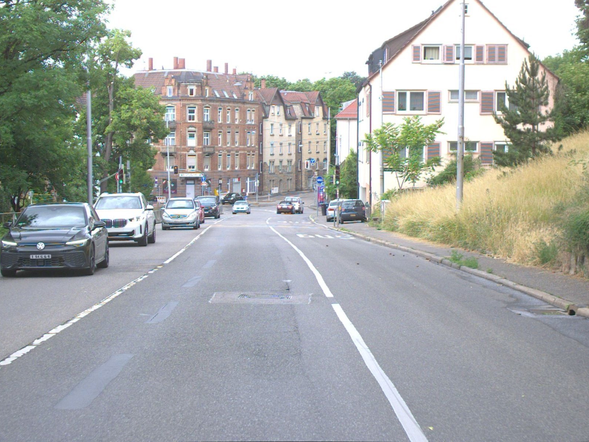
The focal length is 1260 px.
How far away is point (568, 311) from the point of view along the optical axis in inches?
701

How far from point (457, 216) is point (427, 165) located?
94.4 feet

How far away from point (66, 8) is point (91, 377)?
1993 inches

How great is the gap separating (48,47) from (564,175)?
22739 millimetres

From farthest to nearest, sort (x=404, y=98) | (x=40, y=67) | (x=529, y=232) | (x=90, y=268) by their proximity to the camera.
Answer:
(x=404, y=98), (x=40, y=67), (x=529, y=232), (x=90, y=268)

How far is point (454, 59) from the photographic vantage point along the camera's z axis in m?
72.7

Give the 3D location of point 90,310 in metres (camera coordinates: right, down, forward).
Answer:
(-2.73, 1.18, 16.79)

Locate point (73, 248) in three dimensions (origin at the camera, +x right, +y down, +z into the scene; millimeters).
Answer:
(-4298, 530, 24471)

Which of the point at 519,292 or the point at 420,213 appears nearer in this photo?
the point at 519,292

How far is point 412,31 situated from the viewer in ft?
246

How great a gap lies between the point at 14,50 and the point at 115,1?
4.82m

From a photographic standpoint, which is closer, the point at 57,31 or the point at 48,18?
the point at 48,18

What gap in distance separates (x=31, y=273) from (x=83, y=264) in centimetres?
115

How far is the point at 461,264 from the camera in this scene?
28976mm

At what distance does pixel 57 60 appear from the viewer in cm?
5570

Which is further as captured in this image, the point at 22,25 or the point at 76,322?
the point at 22,25

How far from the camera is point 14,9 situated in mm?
48571

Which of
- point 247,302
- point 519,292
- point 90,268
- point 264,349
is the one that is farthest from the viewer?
point 90,268

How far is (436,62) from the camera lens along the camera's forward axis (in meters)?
72.8

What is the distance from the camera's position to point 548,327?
15.3 metres

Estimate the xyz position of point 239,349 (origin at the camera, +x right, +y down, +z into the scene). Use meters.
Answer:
(-0.55, 1.27, 12.57)

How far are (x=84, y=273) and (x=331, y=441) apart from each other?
1775cm

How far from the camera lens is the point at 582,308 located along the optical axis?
1754 centimetres
